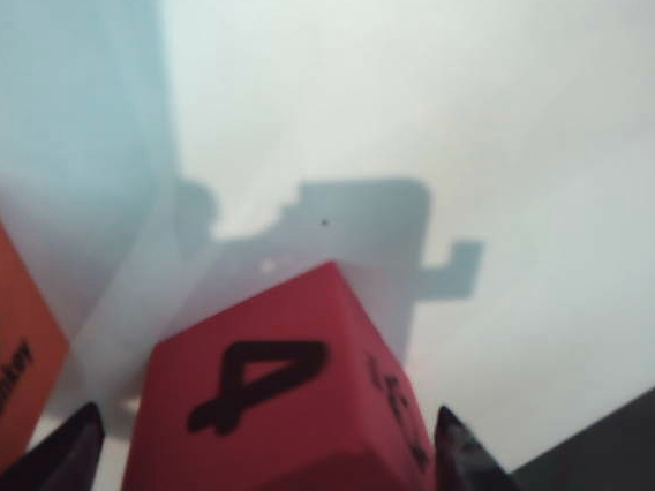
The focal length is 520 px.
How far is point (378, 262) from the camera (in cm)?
13.2
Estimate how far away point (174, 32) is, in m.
0.099
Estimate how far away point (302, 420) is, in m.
0.093
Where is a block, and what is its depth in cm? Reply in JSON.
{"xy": [283, 393], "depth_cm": 10.0}
